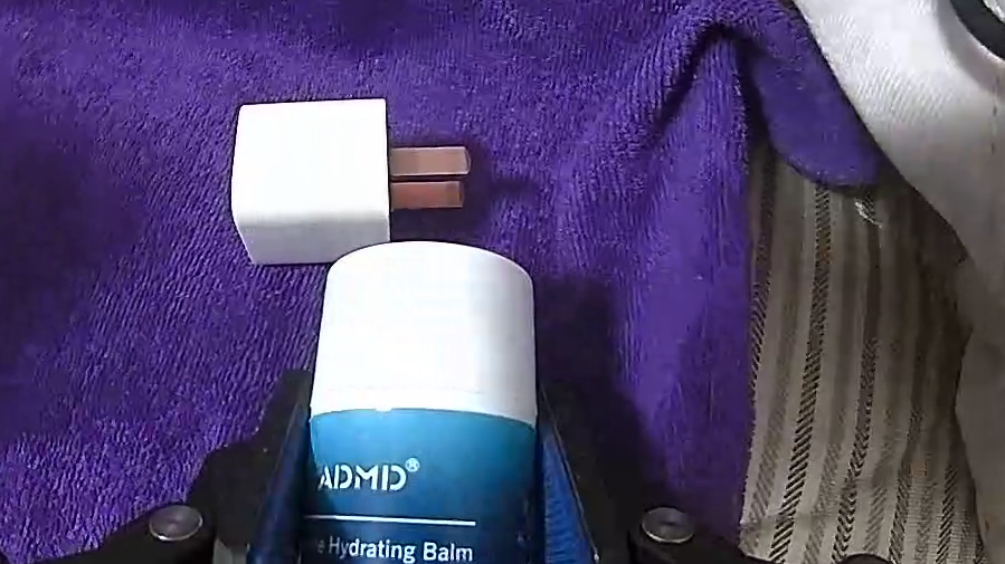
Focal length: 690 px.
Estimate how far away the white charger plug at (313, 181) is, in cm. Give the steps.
Real size ~ 4.3 cm
Edge pixels: (231, 184), (462, 177)
Size in pixels = sqrt((462 - 231)**2 + (184 - 177)**2) = 231 px
Depth = focal length * real size / size in pixels = 690 * 4.3 / 231 = 12.8 cm
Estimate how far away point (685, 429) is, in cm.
10.0
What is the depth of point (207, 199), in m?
0.147
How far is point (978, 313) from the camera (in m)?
0.106
